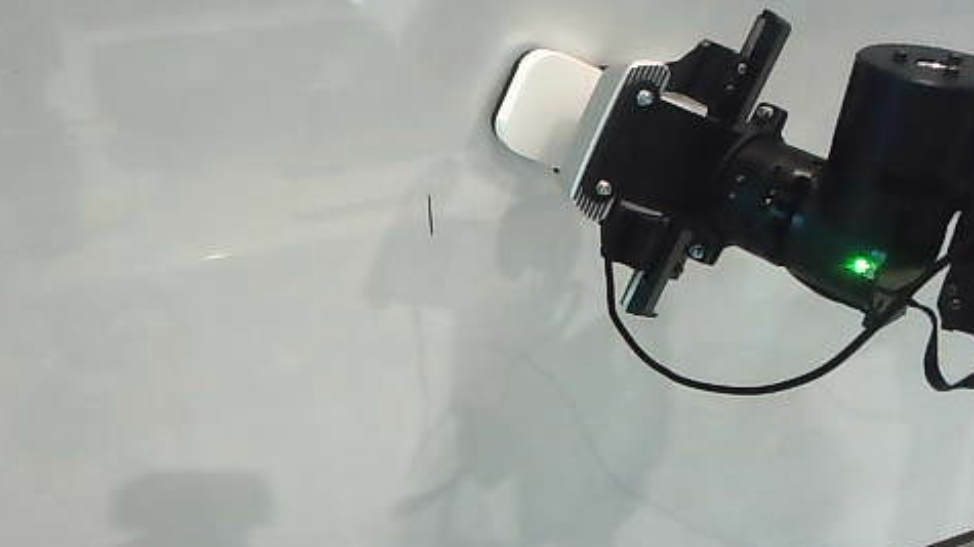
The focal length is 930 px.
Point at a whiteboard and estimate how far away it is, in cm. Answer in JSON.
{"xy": [33, 58], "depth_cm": 44.2}
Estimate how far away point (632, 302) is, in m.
0.506
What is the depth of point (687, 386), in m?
0.681
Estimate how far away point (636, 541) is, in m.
0.741
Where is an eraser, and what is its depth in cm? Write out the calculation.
Position in the image: (548, 103)
Endpoints: (524, 155), (566, 53)
Size in pixels = sqrt((566 - 524)^2 + (155 - 53)^2) = 110 px
Physical size ≈ 6.2 cm
Distance = focal length * physical size / size in pixels = 930 * 6.2 / 110 = 52.4 cm
